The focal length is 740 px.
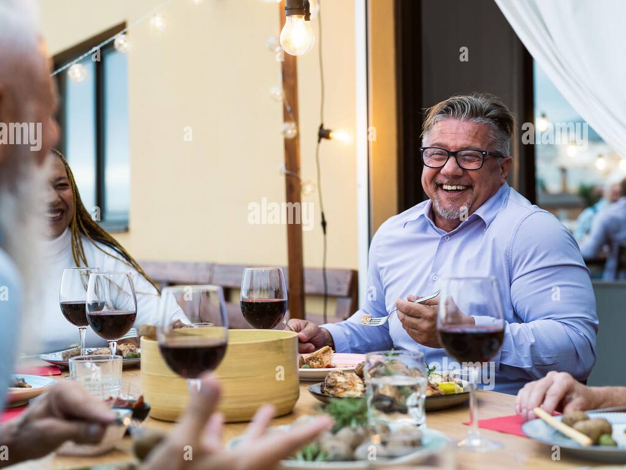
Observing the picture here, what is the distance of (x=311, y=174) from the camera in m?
4.44

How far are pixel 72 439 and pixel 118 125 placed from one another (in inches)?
237

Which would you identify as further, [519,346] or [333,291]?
[333,291]

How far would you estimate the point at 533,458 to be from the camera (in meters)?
1.09

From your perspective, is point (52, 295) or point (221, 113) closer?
point (52, 295)

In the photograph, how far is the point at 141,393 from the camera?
1.58m

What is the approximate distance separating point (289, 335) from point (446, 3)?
136 inches

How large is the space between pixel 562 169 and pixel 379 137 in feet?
11.6

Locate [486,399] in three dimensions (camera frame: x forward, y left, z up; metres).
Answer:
(1.53, -0.35, -0.34)

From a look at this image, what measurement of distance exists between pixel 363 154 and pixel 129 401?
9.47 feet

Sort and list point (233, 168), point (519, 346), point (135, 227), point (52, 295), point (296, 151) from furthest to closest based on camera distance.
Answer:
point (135, 227) → point (233, 168) → point (296, 151) → point (52, 295) → point (519, 346)

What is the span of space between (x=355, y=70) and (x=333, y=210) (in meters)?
0.79

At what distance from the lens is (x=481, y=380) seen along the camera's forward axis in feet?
5.76

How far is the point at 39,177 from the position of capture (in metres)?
0.88

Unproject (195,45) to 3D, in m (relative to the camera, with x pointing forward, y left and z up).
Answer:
(5.38, 0.85, 1.37)

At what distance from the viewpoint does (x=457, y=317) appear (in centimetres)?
119

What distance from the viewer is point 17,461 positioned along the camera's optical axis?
99 centimetres

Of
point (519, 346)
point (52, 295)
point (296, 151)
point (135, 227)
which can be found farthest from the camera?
point (135, 227)

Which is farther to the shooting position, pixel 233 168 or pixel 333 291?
pixel 233 168

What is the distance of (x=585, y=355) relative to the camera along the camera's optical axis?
6.59ft

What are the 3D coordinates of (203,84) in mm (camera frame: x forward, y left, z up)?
(5315, 784, 1081)

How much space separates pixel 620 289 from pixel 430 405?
3267mm

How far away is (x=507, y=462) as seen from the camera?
1070 mm
